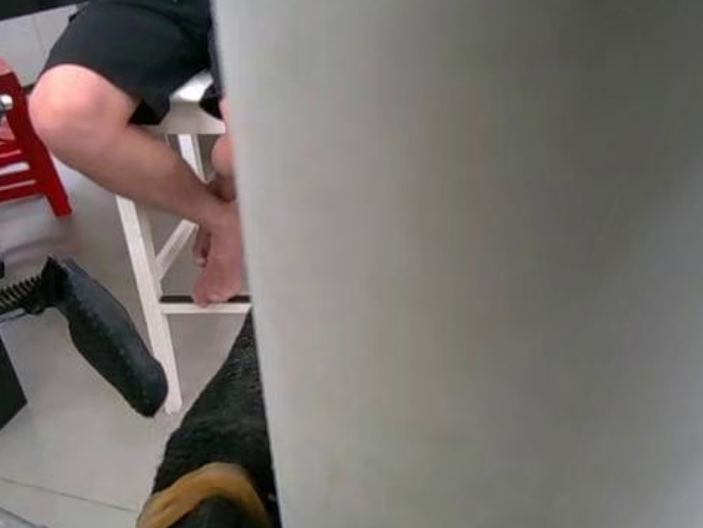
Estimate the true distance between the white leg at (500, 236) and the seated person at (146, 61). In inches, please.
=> 36.0 in
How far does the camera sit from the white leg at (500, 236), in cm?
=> 6.6 cm
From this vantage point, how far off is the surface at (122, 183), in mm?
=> 891 mm
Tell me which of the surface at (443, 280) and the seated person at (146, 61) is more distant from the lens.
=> the seated person at (146, 61)
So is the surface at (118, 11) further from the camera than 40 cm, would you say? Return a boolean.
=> true
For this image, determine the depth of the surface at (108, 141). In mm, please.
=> 863 mm
